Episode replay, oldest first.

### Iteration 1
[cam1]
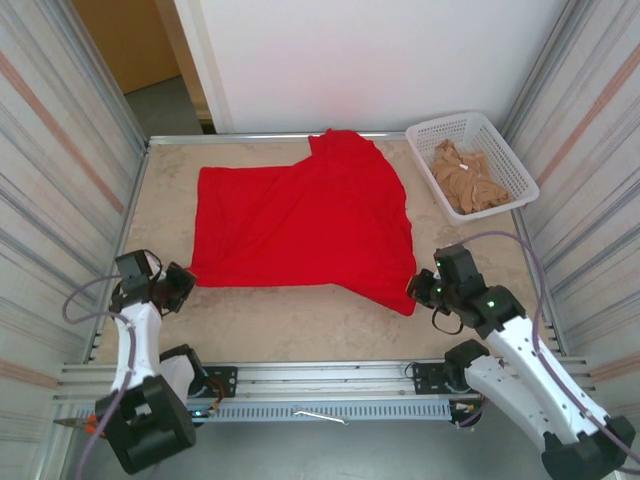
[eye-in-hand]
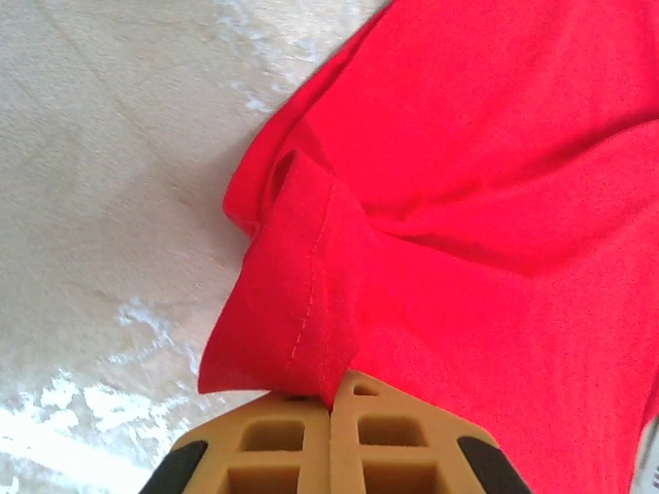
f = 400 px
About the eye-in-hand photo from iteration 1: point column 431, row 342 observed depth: 22.1cm

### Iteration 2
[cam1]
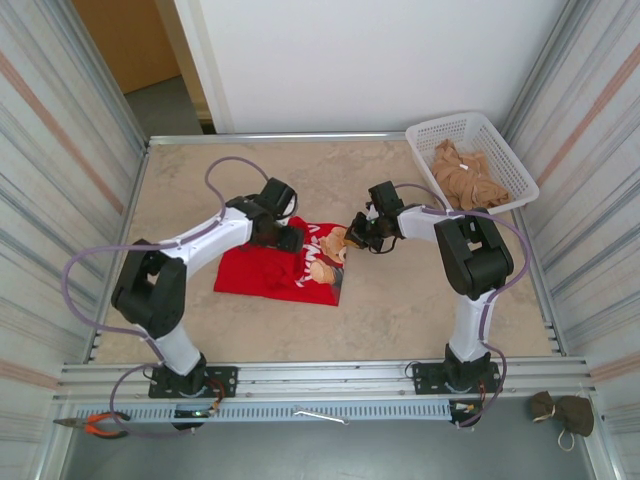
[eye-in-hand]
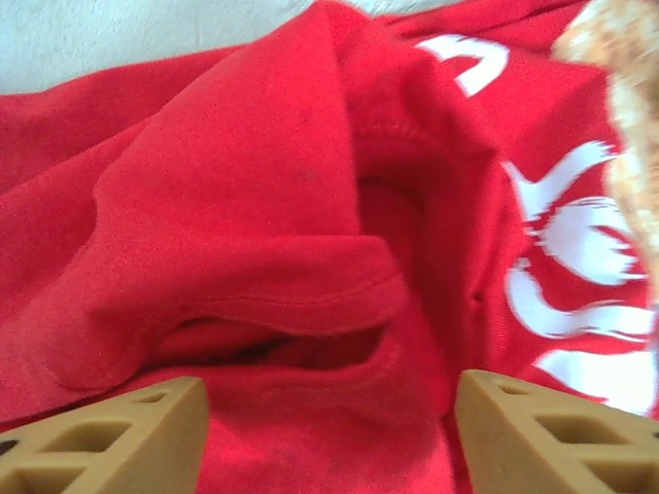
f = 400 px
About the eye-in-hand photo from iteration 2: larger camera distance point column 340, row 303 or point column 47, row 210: Point column 47, row 210
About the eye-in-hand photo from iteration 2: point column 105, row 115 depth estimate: 13.9cm
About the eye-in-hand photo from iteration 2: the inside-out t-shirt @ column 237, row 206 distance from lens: 9.1cm
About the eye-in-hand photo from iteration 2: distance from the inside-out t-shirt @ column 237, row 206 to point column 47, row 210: 7.9cm
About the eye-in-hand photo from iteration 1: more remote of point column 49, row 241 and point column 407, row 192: Point column 407, row 192
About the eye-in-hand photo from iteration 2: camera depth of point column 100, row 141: 13.9cm
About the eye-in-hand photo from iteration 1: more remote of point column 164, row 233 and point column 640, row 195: Point column 640, row 195
